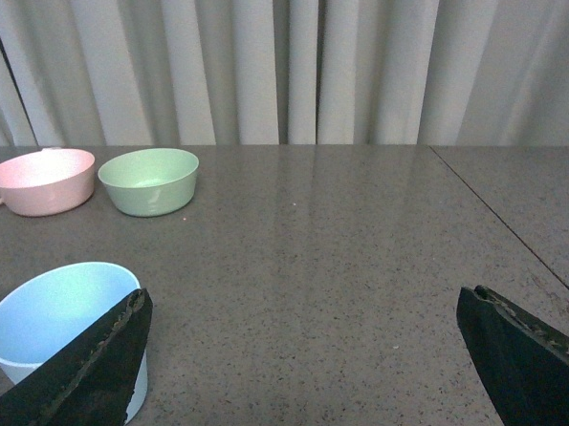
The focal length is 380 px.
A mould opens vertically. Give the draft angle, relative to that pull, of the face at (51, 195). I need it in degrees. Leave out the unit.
14
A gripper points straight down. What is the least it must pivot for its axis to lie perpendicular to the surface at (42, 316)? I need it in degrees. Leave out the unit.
79
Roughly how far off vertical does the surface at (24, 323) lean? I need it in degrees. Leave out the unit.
11
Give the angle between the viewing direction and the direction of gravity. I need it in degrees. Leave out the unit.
60
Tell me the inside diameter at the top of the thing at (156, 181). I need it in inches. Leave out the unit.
4
